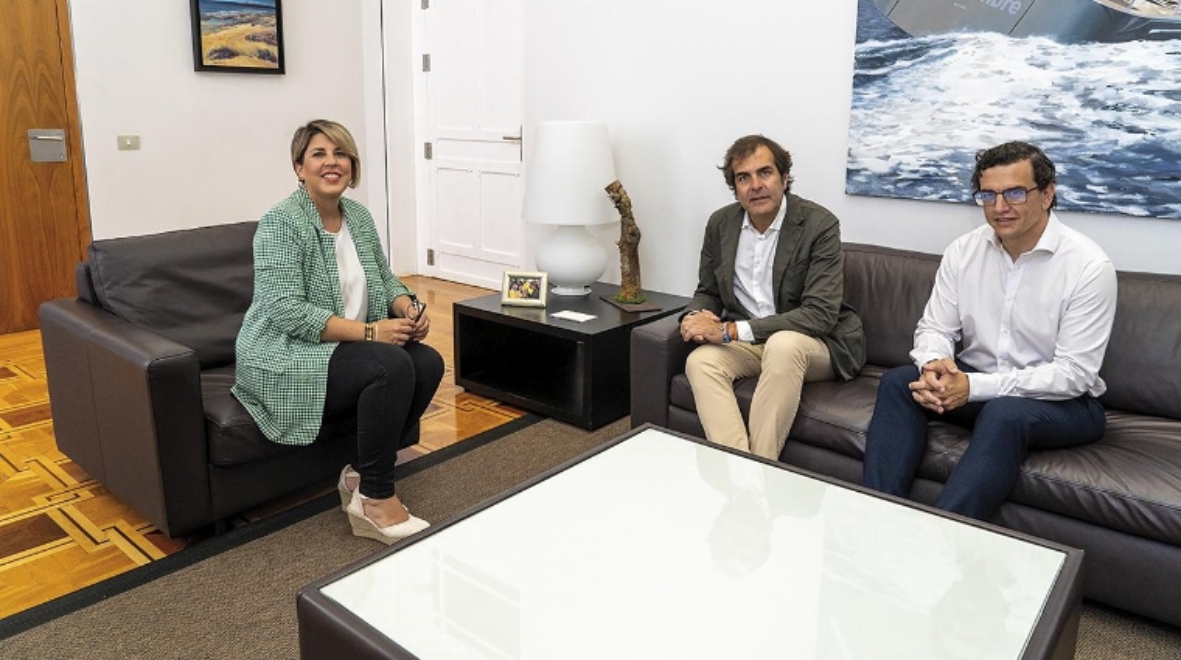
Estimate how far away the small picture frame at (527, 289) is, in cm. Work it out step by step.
Edge pixels: (501, 291), (548, 291)
Physical size ≈ 18.5 cm
Apparent size = 548 − 501 = 47 px
Focal length ≈ 890 px
Depth = focal length × physical size / apparent size = 890 × 18.5 / 47 = 350.3 cm
